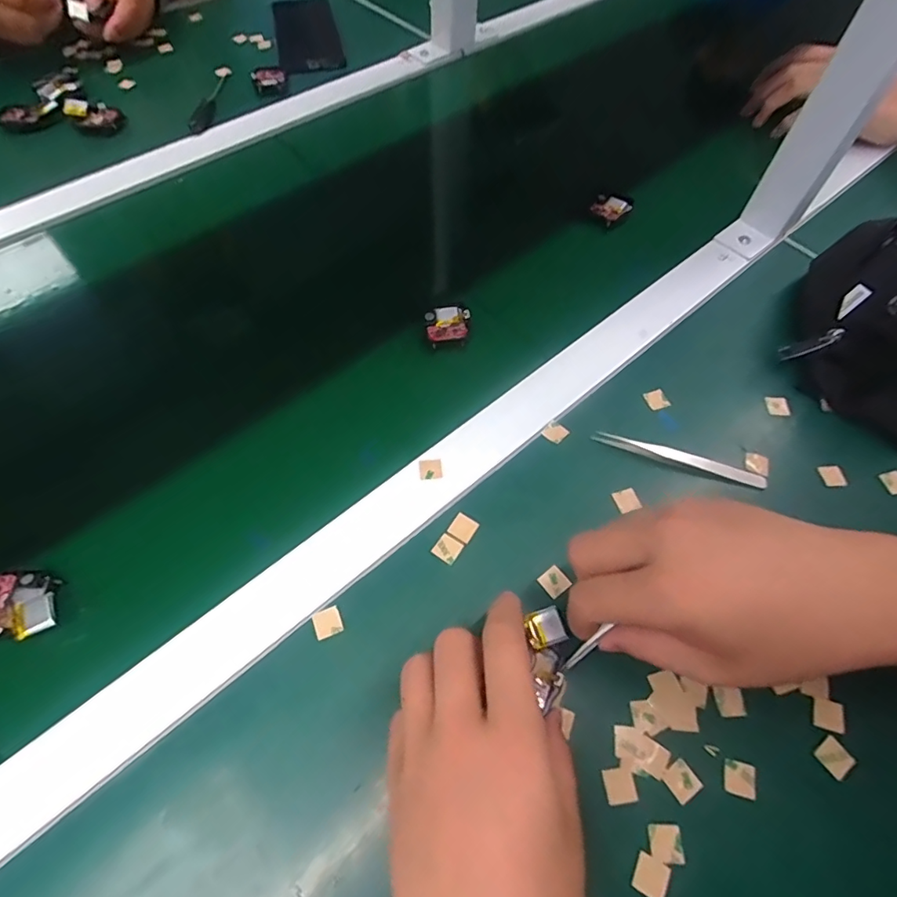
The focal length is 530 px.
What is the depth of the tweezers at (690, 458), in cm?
36.4
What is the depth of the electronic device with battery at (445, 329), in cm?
42.2
